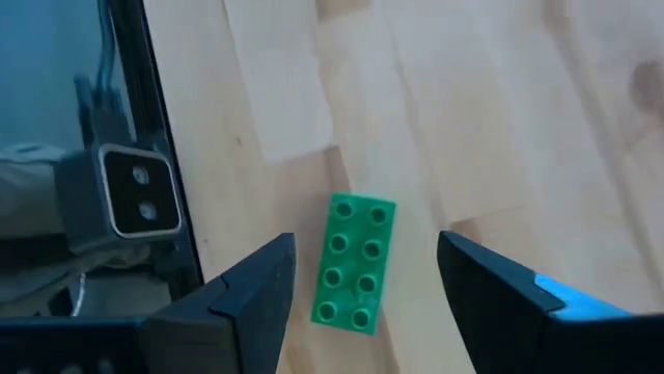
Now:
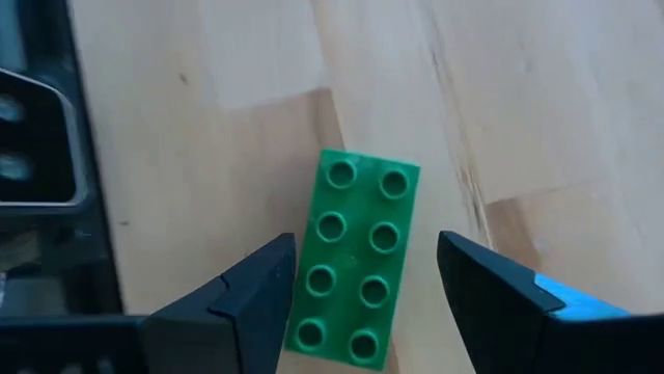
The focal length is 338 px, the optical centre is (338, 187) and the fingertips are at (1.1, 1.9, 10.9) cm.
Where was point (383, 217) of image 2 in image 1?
[371, 237]
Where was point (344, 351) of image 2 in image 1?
[349, 322]
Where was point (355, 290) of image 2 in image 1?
[354, 283]
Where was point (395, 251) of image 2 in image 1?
[379, 258]
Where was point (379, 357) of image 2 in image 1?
[370, 326]
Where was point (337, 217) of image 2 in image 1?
[342, 237]
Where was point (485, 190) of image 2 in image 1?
[447, 213]
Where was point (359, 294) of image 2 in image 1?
[357, 286]
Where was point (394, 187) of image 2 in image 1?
[378, 217]
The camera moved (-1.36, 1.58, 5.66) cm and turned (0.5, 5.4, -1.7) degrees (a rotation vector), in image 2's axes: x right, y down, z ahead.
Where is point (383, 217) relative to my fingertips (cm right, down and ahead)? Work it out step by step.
In image 1: (371, 237)
Lens distortion: small
Without the rotation = (371, 237) rotated by (-0.5, -5.4, 1.7) degrees = (338, 240)
Shift in x = 338 - 383 = -45 px
Pixels from centre = 338 - 338 = 0 px
Depth = (focal length * move right - pixels from centre * move ahead) / shift = (338 * (-1.36) - 0 * 5.66) / (-45) = (-459.68 - 0) / (-45) = -459.68 / (-45) = 10.2 cm
Right of the camera = (x - centre x) * depth / focal length = (383 - 338) * 10.2 / 338 = 1.4 cm
Down from the camera = (y - centre y) * depth / focal length = (217 - 187) * 10.2 / 338 = 0.9 cm
From the fingertips = (right, down, depth) - fingertips = (1.4, 0.9, 10.2) - (1.1, 1.9, 10.9) = (0.3, -1.0, -0.7) cm
Between the fingers? maybe
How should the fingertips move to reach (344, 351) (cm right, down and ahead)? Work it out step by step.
In image 1: (349, 322)
Lens distortion: small
Without the rotation = (349, 322) rotated by (-0.5, -5.4, 1.7) degrees = (313, 325)
Shift in x = 313 - 344 = -31 px
Pixels from centre = 313 - 338 = -25 px
Depth = (focal length * move right - pixels from centre * move ahead) / shift = (338 * (-1.36) - (-25) * 5.66) / (-31) = (-459.68 - (-141.5)) / (-31) = -318.18 / (-31) = 10.3 cm
Right of the camera = (x - centre x) * depth / focal length = (344 - 338) * 10.3 / 338 = 0.2 cm
Down from the camera = (y - centre y) * depth / focal length = (351 - 187) * 10.3 / 338 = 5.0 cm
From the fingertips = (right, down, depth) - fingertips = (0.2, 5.0, 10.3) - (1.1, 1.9, 10.9) = (-0.9, 3.1, -0.6) cm
Between the fingers? no
